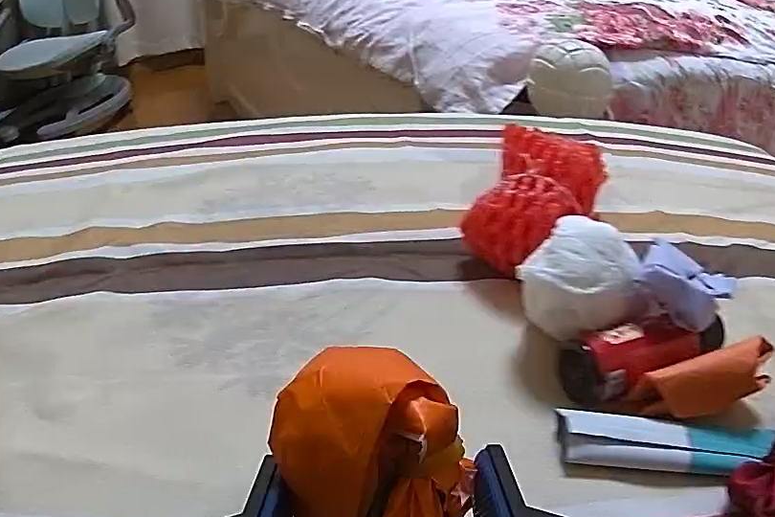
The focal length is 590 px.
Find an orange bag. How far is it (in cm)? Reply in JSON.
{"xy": [365, 444], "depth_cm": 9.7}
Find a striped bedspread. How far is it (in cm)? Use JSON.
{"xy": [25, 370], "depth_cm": 20.4}
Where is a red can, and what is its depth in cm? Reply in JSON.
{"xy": [599, 370], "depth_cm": 18.1}
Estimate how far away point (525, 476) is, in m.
0.173
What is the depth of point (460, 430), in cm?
18.7
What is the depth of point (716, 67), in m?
0.696
